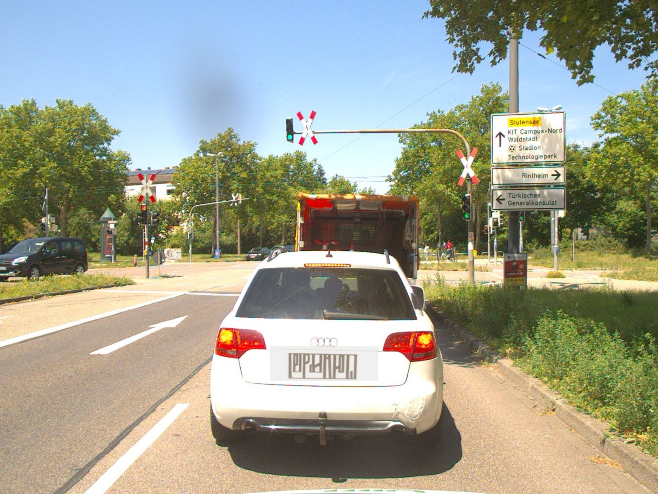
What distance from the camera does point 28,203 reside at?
68.9 m

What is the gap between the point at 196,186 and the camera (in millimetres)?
73064

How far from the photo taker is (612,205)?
61394 millimetres

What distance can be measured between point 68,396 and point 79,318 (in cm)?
736

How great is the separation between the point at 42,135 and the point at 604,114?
5229cm

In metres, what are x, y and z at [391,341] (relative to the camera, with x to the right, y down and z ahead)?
(0.41, 0.59, 4.32)

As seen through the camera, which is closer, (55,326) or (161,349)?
(161,349)

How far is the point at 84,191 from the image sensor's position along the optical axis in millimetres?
71558

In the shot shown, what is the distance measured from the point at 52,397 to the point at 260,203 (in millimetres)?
73588

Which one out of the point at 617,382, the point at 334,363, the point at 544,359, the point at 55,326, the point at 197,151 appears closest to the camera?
the point at 334,363

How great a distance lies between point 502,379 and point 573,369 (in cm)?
124

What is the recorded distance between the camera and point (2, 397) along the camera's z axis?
659 cm

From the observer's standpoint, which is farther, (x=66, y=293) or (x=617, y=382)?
(x=66, y=293)

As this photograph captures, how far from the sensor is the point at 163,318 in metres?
13.8

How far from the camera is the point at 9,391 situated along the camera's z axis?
22.4 ft

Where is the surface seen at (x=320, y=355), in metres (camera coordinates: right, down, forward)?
(-0.06, 0.67, 4.32)

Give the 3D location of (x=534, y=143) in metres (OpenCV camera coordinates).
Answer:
(5.67, -2.74, 18.28)

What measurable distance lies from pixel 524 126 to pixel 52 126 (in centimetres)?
5940

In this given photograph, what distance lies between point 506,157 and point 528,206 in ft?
4.63

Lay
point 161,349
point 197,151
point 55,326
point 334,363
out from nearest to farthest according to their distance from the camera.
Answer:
point 334,363, point 161,349, point 55,326, point 197,151

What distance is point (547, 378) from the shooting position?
697cm

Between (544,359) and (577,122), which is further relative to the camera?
(577,122)

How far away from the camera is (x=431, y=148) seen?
69004 mm
